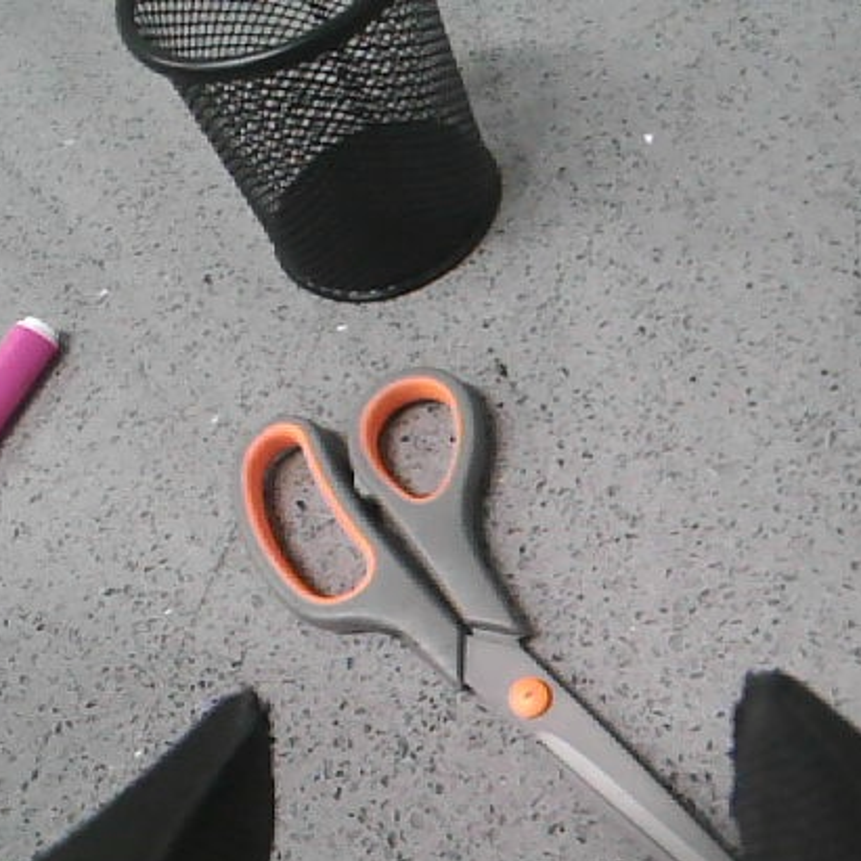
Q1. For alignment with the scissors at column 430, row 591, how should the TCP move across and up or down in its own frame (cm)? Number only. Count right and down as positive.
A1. [-2.0, 5.1]

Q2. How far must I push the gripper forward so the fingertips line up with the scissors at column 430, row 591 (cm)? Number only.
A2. 14.4

